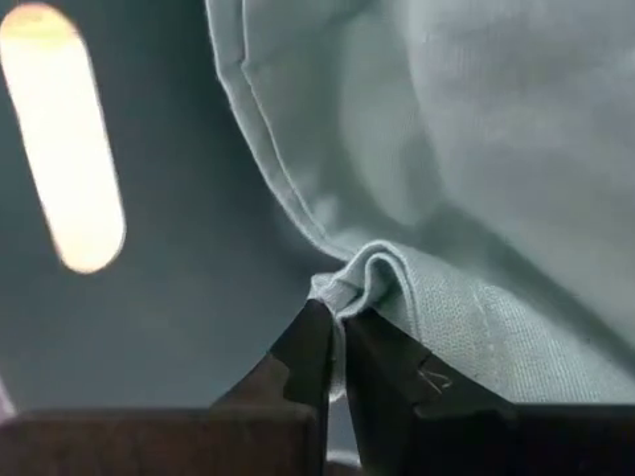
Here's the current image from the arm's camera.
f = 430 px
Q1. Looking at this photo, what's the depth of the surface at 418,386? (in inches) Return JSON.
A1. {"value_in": 2.5}

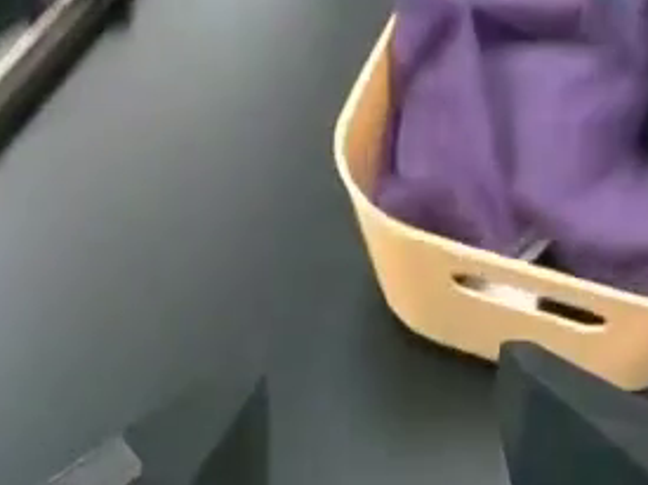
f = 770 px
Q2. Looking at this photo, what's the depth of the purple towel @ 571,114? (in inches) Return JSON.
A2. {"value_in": 12.5}

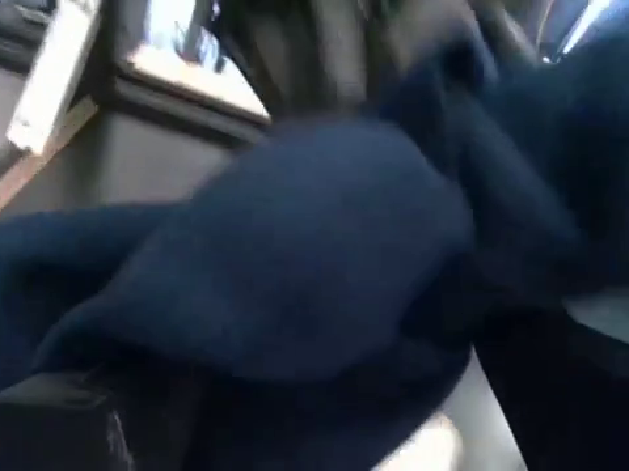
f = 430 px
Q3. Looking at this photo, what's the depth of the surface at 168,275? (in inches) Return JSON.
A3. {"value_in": 2.7}

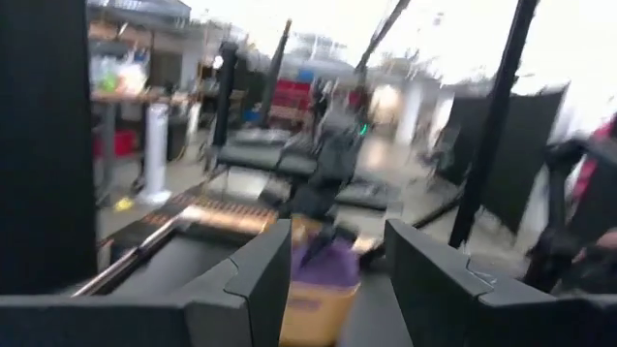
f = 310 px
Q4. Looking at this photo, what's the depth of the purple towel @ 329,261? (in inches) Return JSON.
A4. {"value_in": 22.4}

